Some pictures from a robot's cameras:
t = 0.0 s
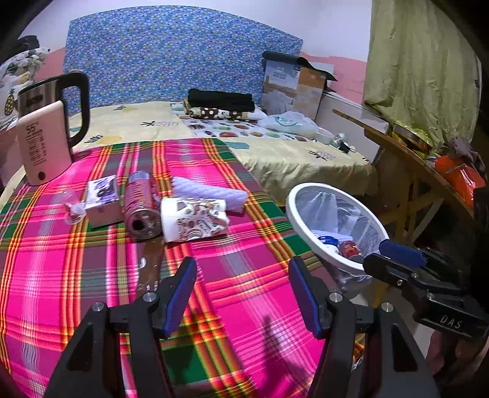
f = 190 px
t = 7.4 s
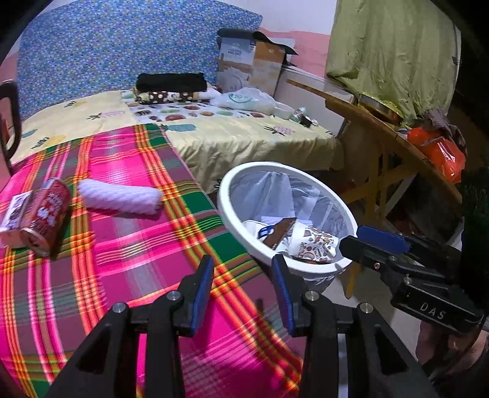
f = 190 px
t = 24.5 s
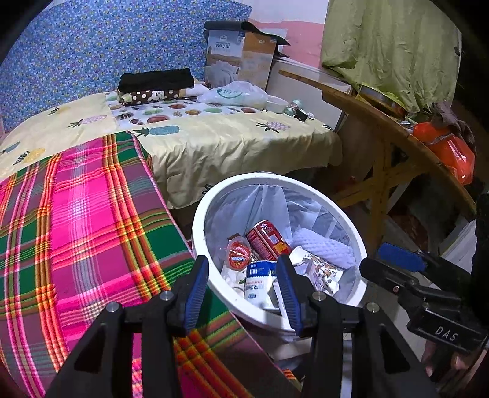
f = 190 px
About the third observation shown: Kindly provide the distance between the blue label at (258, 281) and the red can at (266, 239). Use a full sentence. Between the blue label at (258, 281) and the red can at (266, 239), the distance is 3.5in.
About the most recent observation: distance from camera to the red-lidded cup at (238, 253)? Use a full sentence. The camera is separated from the red-lidded cup at (238, 253) by 10.4in.
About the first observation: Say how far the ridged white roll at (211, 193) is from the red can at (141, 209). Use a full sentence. The distance of the ridged white roll at (211, 193) from the red can at (141, 209) is about 4.0in.
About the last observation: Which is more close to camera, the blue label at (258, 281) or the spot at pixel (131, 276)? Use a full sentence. The blue label at (258, 281) and the spot at pixel (131, 276) differ in depth, and the closer of them is the spot at pixel (131, 276).
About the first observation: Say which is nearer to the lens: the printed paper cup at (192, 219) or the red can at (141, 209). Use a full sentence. In the comparison between the printed paper cup at (192, 219) and the red can at (141, 209), the closer to the camera is the red can.
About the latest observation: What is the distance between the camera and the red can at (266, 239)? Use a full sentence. In camera coordinates, the red can at (266, 239) has a depth of 11.1in.
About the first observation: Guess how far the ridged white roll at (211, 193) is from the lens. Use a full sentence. The ridged white roll at (211, 193) lies at roughly 10.1in from the camera.
